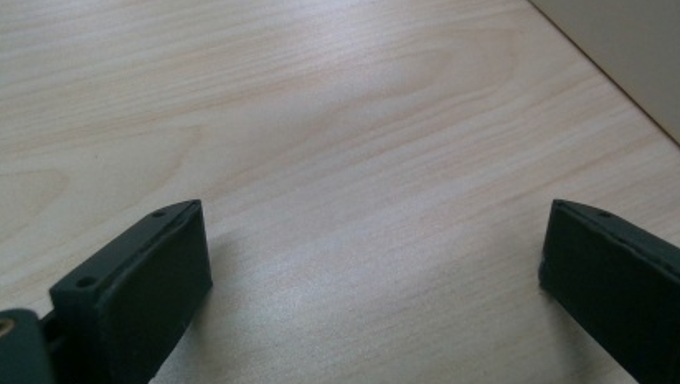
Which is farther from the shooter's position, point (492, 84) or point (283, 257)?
point (492, 84)

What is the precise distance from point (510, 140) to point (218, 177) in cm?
9.4

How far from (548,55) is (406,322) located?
115mm

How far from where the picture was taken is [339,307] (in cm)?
9.2

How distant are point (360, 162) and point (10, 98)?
124 mm

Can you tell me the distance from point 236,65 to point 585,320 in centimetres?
12.9

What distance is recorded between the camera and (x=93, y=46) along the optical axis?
0.14 meters

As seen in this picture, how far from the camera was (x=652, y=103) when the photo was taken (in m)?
0.12

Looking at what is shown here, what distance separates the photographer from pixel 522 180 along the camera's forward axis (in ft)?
0.36

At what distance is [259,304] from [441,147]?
7.2cm

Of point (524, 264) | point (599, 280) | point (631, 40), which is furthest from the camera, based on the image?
point (631, 40)

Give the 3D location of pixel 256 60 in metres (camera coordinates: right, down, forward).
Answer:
(-0.031, -0.049, 0.133)

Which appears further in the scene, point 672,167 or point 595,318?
point 672,167

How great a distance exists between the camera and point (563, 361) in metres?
0.09

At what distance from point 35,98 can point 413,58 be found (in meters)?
0.14

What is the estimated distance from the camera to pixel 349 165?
0.11m

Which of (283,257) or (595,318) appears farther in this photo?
(283,257)

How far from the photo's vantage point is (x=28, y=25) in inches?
5.53

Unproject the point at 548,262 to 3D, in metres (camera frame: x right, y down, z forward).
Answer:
(0.048, 0.016, 0.083)

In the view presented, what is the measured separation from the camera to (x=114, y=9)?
14.5cm

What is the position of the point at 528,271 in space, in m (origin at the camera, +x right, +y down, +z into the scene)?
(0.051, 0.021, 0.097)

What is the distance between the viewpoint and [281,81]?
12.8cm

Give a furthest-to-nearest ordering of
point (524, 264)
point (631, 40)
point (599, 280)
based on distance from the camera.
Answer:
1. point (631, 40)
2. point (524, 264)
3. point (599, 280)
